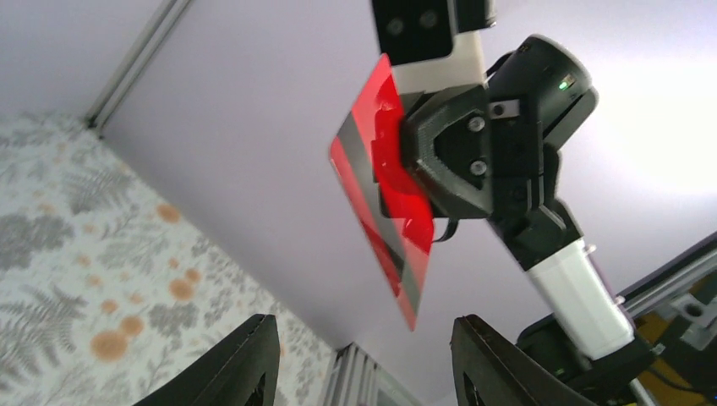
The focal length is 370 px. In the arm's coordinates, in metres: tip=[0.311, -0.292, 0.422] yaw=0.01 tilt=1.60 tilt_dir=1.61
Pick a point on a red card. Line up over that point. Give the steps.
Red card: pixel (372, 172)
Spot straight below the gripper: below the image
Gap right in the image ≈ -0.023 m
Gap up in the image ≈ 0.027 m
Image right, in the arm's axes = (cos(yaw), sin(yaw)) = (cos(0.01), sin(0.01)) = (1.000, 0.010)
Image up, in the arm's axes = (-sin(yaw), cos(yaw)) = (-0.010, 1.000)
Move = gap right × image right + gap up × image up = -0.023 × (1.000, 0.010) + 0.027 × (-0.010, 1.000) = (-0.023, 0.027) m
New position = tip + move = (0.311, -0.292) + (-0.023, 0.027) = (0.288, -0.265) m
Distance to move = √((-0.023)² + 0.027²) = 0.035 m
Lined up already (within 0.02 m)? 0.035 ≥ 0.02, so no
